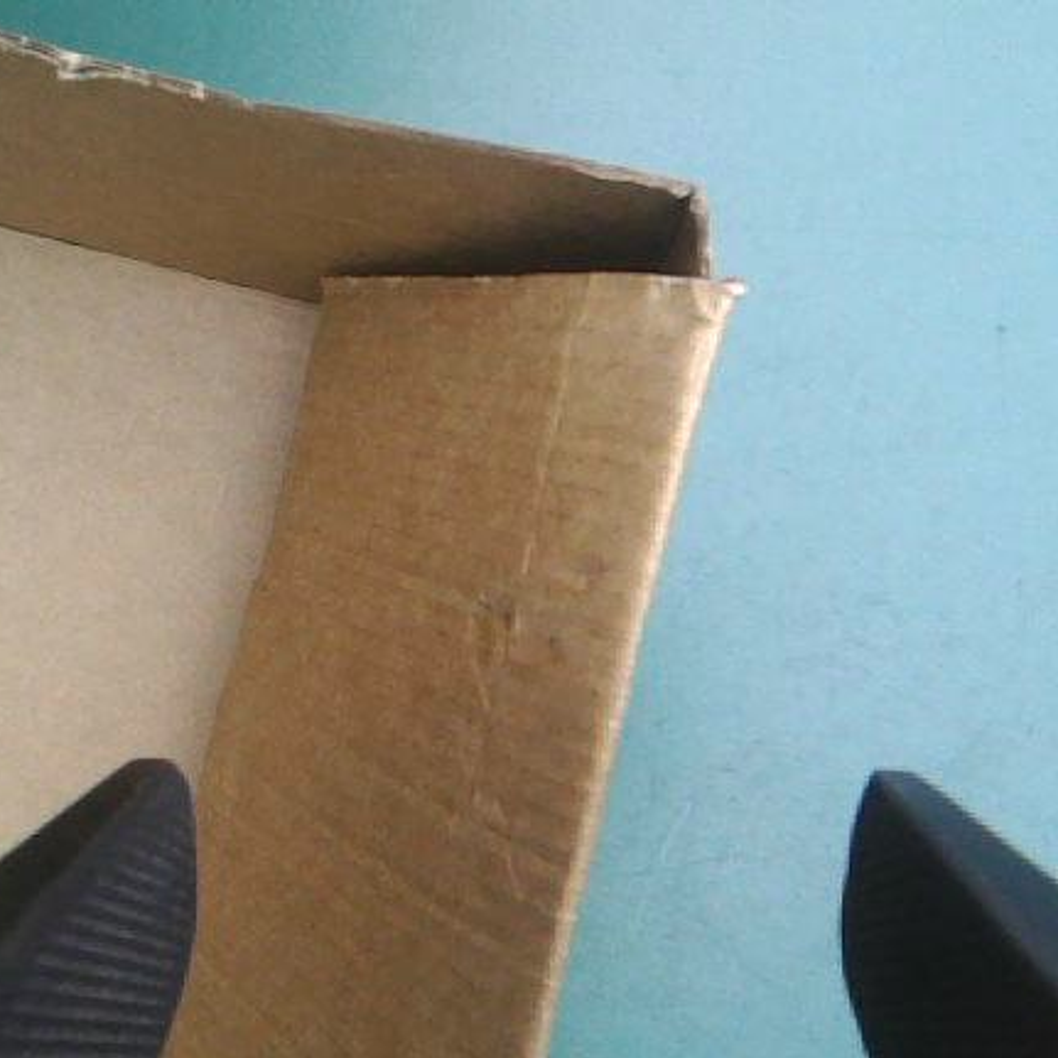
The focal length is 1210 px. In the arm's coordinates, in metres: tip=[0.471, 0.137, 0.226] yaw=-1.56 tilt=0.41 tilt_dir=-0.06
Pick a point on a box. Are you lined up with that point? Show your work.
Box: at (212, 430)
Spot straight below the gripper: (509, 799)
Gap right in the image ≈ -0.060 m
Gap up in the image ≈ 0.059 m
Image right, in the arm's axes = (cos(yaw), sin(yaw)) = (cos(-1.56), sin(-1.56)) = (0.011, -1.000)
Image up, in the arm's axes = (-sin(yaw), cos(yaw)) = (1.000, 0.011)
Move = gap right × image right + gap up × image up = -0.060 × (0.011, -1.000) + 0.059 × (1.000, 0.011) = (0.058, 0.061) m
New position = tip + move = (0.471, 0.137) + (0.058, 0.061) = (0.529, 0.198) m
Length of the move = √(0.058² + 0.061²) = 0.084 m
Lined up (within 0.02 m)? 0.084 ≥ 0.02, so no
